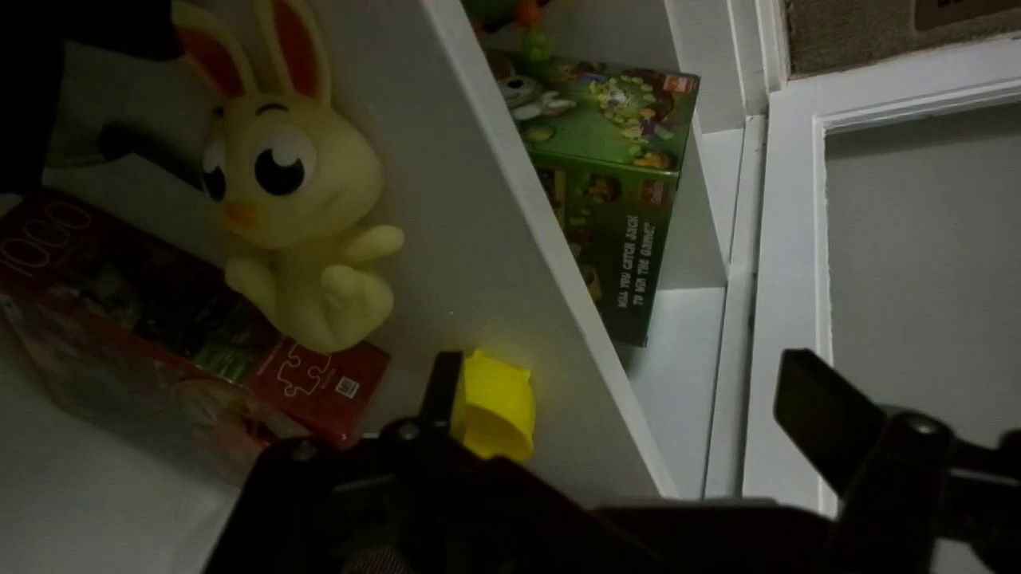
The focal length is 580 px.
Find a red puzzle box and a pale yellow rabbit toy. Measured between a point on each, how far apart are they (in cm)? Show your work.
Red puzzle box: pixel (319, 383), depth ≈ 29.6 cm
Pale yellow rabbit toy: pixel (311, 183), depth ≈ 18.1 cm
Offset across the image ≈ 8.8 cm
Depth offset = 29.6 − 18.1 = 11.5 cm
Distance = √(offset across the image² + depth offset²) = √(8.8² + 11.5²) = 14.5 cm
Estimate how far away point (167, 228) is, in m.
0.290
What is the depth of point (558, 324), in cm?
25.2
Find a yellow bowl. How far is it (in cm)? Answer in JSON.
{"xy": [498, 399], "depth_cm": 26.5}
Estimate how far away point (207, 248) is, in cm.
29.3
